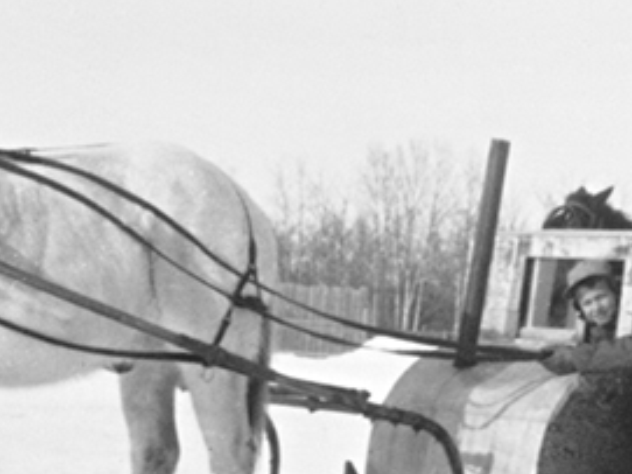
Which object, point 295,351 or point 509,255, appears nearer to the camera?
point 509,255

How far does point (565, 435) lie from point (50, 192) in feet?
8.30

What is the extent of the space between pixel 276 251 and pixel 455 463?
1.45m

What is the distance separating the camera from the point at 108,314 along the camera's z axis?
7.08 meters

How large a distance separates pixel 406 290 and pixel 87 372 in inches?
1003

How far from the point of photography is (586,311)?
7.89m

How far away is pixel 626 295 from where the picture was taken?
26.2ft

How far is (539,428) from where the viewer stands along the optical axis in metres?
7.60

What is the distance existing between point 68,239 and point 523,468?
2259mm

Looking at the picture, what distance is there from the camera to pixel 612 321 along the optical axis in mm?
7985

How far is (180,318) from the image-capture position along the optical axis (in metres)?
7.93

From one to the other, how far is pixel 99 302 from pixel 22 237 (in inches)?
19.5

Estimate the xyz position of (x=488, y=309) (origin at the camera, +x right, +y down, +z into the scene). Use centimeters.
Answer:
(95, 40, 930)

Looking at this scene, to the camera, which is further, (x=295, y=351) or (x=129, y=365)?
(x=295, y=351)

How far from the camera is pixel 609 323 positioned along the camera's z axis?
26.1 ft

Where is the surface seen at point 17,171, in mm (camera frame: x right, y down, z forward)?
(-1243, -267, 7347)

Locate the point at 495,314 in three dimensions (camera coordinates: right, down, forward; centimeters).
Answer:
(97, 41, 909)

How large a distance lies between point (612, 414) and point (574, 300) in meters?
0.61

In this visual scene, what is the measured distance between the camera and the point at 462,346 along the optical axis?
8245 mm

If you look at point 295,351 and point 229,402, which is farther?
point 295,351

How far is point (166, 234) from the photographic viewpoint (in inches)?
309
